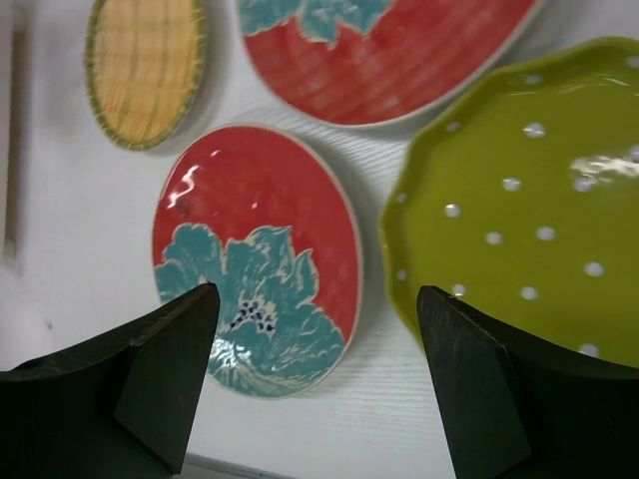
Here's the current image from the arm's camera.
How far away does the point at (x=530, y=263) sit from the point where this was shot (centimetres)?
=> Depth: 21.2 centimetres.
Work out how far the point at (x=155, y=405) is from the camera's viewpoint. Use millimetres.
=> Depth: 94 millimetres.
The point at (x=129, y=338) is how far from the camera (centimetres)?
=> Maybe 9.1 centimetres.
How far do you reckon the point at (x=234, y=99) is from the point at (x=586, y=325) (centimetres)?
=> The distance is about 28.9 centimetres.
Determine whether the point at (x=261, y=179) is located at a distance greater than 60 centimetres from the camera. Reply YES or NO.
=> NO.
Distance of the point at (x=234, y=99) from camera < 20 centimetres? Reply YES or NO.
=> NO.
